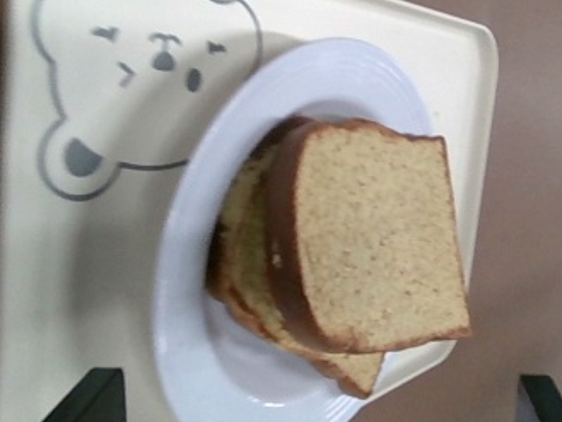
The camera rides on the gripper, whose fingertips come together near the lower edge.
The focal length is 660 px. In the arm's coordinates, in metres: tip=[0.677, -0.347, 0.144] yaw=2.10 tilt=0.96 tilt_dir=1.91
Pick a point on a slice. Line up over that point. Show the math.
Slice: at (368, 277)
Where the gripper would land: (20, 273)
Error right in the image: about 0.120 m
Error up in the image: about -0.028 m
Image right, in the arm's axes = (cos(yaw), sin(yaw)) = (cos(2.10), sin(2.10)) = (-0.505, 0.863)
Image up, in the arm's axes = (-sin(yaw), cos(yaw)) = (-0.863, -0.505)
Move = error right * image right + error up * image up = 0.120 * (-0.505, 0.863) + (-0.028) * (-0.863, -0.505) = (-0.036, 0.118) m
Target = tip + move = (0.677, -0.347) + (-0.036, 0.118) = (0.641, -0.229) m
Length of the move = sqrt((-0.036)^2 + 0.118^2) = 0.123 m
Already lined up (within 0.02 m)? 0.123 >= 0.02, so no
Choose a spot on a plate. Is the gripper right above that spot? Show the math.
Plate: at (250, 400)
Where the gripper would land: (20, 273)
Error right in the image: about 0.089 m
Error up in the image: about -0.095 m
Image right, in the arm's axes = (cos(yaw), sin(yaw)) = (cos(2.10), sin(2.10)) = (-0.505, 0.863)
Image up, in the arm's axes = (-sin(yaw), cos(yaw)) = (-0.863, -0.505)
Move = error right * image right + error up * image up = 0.089 * (-0.505, 0.863) + (-0.095) * (-0.863, -0.505) = (0.037, 0.125) m
Target = tip + move = (0.677, -0.347) + (0.037, 0.125) = (0.714, -0.222) m
Length of the move = sqrt(0.037^2 + 0.125^2) = 0.130 m
Lined up (within 0.02 m)? 0.130 >= 0.02, so no
